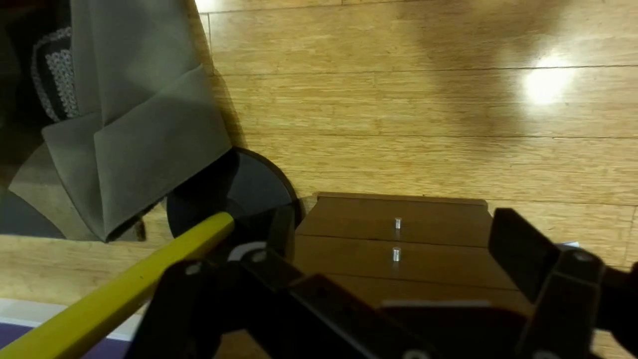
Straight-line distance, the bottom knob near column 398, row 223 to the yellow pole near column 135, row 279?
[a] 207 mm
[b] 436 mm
b
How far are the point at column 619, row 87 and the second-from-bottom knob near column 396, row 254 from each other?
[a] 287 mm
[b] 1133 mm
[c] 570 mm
c
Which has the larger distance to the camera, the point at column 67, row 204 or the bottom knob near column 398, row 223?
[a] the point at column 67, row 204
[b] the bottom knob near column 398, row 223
a
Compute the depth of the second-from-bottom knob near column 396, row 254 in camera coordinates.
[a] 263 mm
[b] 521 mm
b
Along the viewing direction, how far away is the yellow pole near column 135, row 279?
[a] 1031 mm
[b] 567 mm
b
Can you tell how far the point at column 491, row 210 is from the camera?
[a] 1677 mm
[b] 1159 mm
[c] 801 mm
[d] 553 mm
c
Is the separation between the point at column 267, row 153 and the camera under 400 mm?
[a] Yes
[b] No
b
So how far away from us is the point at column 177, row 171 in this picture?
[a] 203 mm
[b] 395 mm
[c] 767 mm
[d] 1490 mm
c
